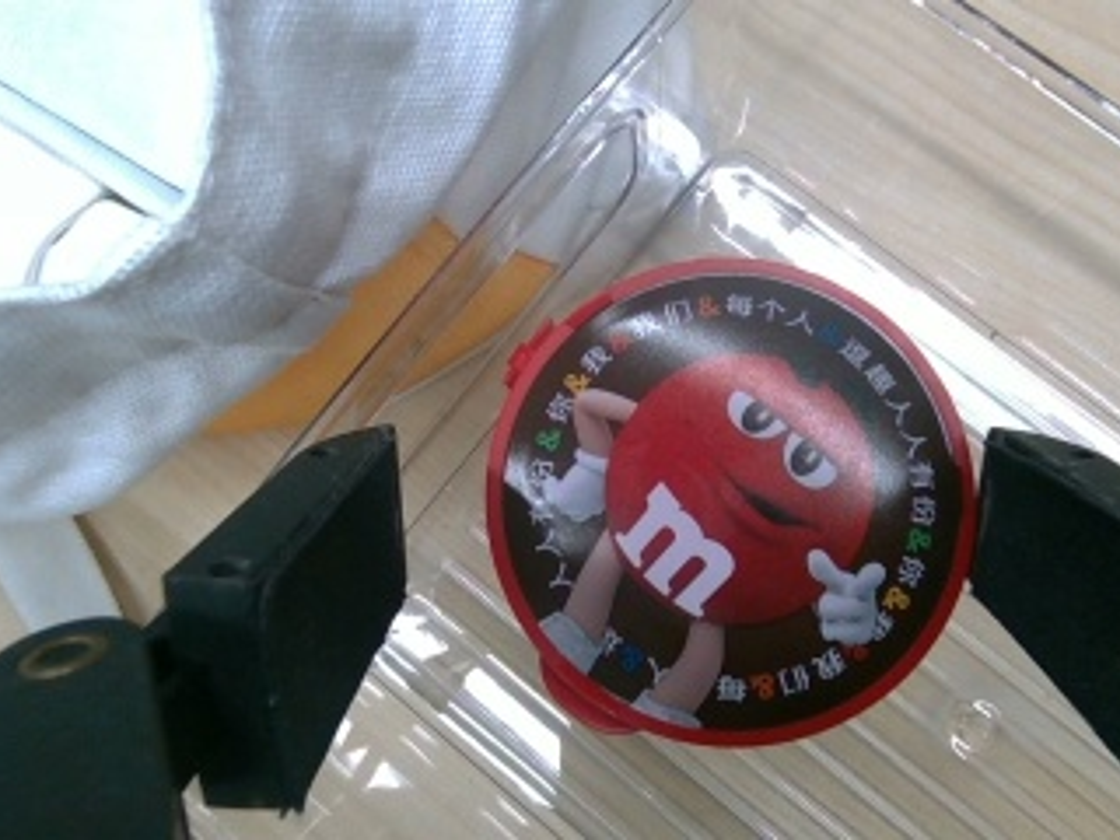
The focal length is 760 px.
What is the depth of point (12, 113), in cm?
17.9
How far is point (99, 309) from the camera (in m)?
0.075
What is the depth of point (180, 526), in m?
0.183
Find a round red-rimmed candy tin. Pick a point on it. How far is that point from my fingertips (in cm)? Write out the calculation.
Where the fingertips would meet: at (678, 463), depth ≈ 11.2 cm
Round red-rimmed candy tin: at (729, 491), depth ≈ 9.8 cm
Forward = object depth - fingertip depth = 9.8 - 11.2 = -1.4 cm
Right of the fingertips ≈ 0.5 cm
Down from the fingertips ≈ 0.3 cm
Total distance = √(forward² + right² + down²) = √((-1.4)² + 0.5² + 0.3²) = 1.5 cm
